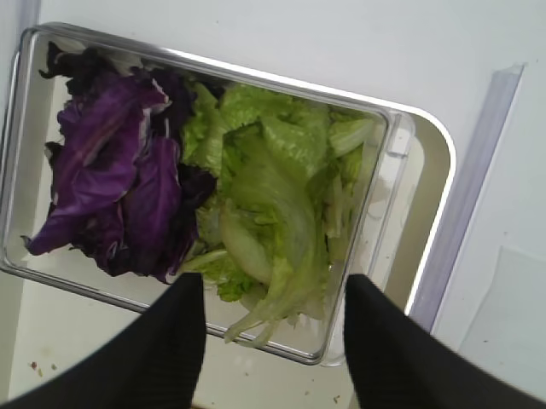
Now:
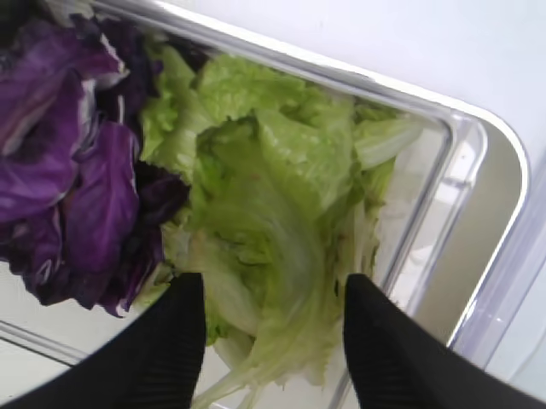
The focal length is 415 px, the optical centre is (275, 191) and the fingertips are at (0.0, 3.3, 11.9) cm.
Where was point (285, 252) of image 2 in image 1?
[287, 219]
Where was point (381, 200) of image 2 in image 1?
[354, 178]
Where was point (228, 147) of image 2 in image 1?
[243, 141]
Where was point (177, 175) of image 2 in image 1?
[207, 170]
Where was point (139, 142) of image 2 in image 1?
[180, 149]
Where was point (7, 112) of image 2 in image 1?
[87, 134]
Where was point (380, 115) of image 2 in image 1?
[346, 118]
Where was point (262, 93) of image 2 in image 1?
[264, 108]
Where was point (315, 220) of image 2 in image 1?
[304, 187]
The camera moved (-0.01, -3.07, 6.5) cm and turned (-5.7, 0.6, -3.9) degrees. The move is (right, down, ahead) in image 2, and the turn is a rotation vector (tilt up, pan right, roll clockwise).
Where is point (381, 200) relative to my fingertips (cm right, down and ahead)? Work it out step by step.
Match in image 1: (354, 178)
Lens distortion: small
With the camera's turn undone = (354, 178) rotated by (5.7, -0.6, 3.9) degrees = (352, 142)
Disparity in y = 142 - 200 = -58 px
Pixels from centre = 142 - 191 = -49 px
Depth = (focal length * move down - pixels from centre * move ahead) / disparity = (415 * (-3.07) - (-49) * 6.5) / (-58) = (-1274.05 - (-318.5)) / (-58) = -955.55 / (-58) = 16.5 cm
Right of the camera = (x - centre x) * depth / focal length = (381 - 275) * 16.5 / 415 = 4.2 cm
Down from the camera = (y - centre y) * depth / focal length = (200 - 191) * 16.5 / 415 = 0.4 cm
From the fingertips = (right, down, depth) - fingertips = (4.2, 0.4, 16.5) - (0.0, 3.3, 11.9) = (4.2, -2.9, 4.6) cm
If I closed now, would that point be between the fingertips? no
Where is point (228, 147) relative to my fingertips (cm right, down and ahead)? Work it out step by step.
Match in image 1: (243, 141)
Lens distortion: small
With the camera's turn undone = (243, 141) rotated by (5.7, -0.6, 3.9) degrees = (243, 96)
Disparity in y = 96 - 147 = -51 px
Pixels from centre = 96 - 191 = -95 px
Depth = (focal length * move down - pixels from centre * move ahead) / disparity = (415 * (-3.07) - (-95) * 6.5) / (-51) = (-1274.05 - (-617.5)) / (-51) = -656.55 / (-51) = 12.9 cm
Right of the camera = (x - centre x) * depth / focal length = (228 - 275) * 12.9 / 415 = -1.5 cm
Down from the camera = (y - centre y) * depth / focal length = (147 - 191) * 12.9 / 415 = -1.4 cm
From the fingertips = (right, down, depth) - fingertips = (-1.5, -1.4, 12.9) - (0.0, 3.3, 11.9) = (-1.5, -4.7, 1.0) cm
If I closed now, would that point be between the fingertips? no
